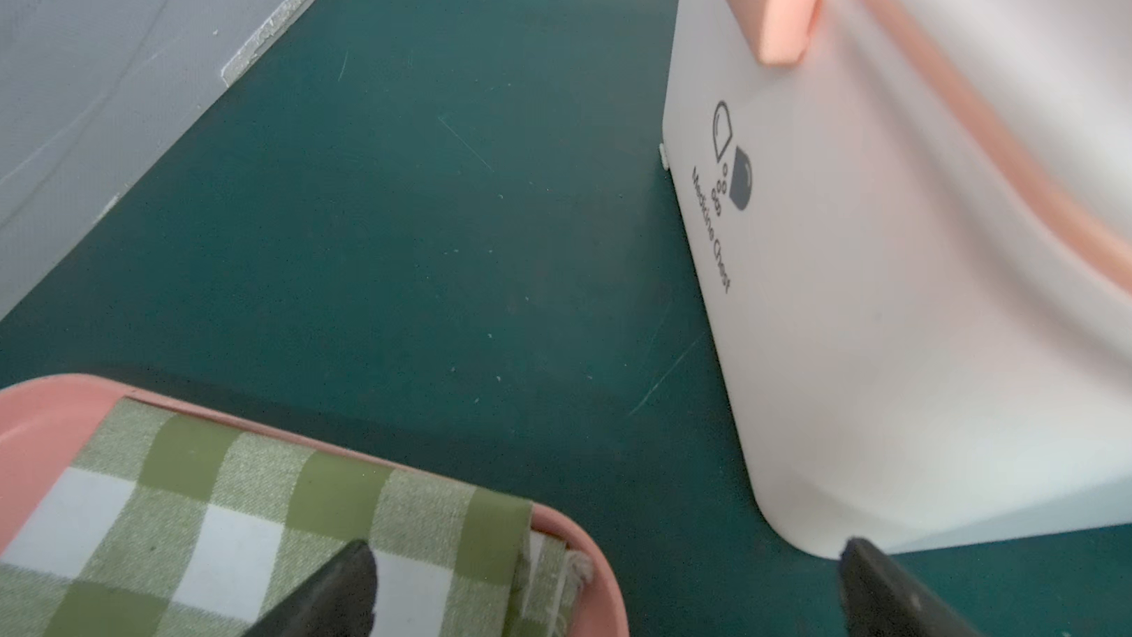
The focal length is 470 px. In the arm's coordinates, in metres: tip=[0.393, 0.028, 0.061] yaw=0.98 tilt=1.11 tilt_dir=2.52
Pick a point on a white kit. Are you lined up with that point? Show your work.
White kit: pixel (961, 267)
Where the gripper would land if lowered straight down: (601, 602)
Gap right in the picture ≈ 0.050 m
Gap up in the picture ≈ 0.029 m
Picture right, in the arm's axes = (cos(yaw), sin(yaw)) = (cos(0.98), sin(0.98)) = (0.557, 0.830)
Picture up, in the arm's axes = (-sin(yaw), cos(yaw)) = (-0.830, 0.557)
Move = gap right * picture right + gap up * picture up = 0.050 * (0.557, 0.830) + 0.029 * (-0.830, 0.557) = (0.004, 0.058) m
New position = tip + move = (0.393, 0.028) + (0.004, 0.058) = (0.397, 0.086) m
Length of the move = sqrt(0.004^2 + 0.058^2) = 0.058 m
Lined up (within 0.02 m)? 0.058 >= 0.02, so no
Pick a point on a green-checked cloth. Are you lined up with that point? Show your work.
Green-checked cloth: pixel (235, 518)
Where the gripper would land if lowered straight down: (601, 602)
Gap right in the picture ≈ -0.103 m
Gap up in the picture ≈ 0.019 m
Picture right, in the arm's axes = (cos(yaw), sin(yaw)) = (cos(0.98), sin(0.98)) = (0.557, 0.830)
Picture up, in the arm's axes = (-sin(yaw), cos(yaw)) = (-0.830, 0.557)
Move = gap right * picture right + gap up * picture up = -0.103 * (0.557, 0.830) + 0.019 * (-0.830, 0.557) = (-0.073, -0.075) m
New position = tip + move = (0.393, 0.028) + (-0.073, -0.075) = (0.320, -0.047) m
Length of the move = sqrt((-0.073)^2 + (-0.075)^2) = 0.105 m
Lined up (within 0.02 m)? 0.105 >= 0.02, so no
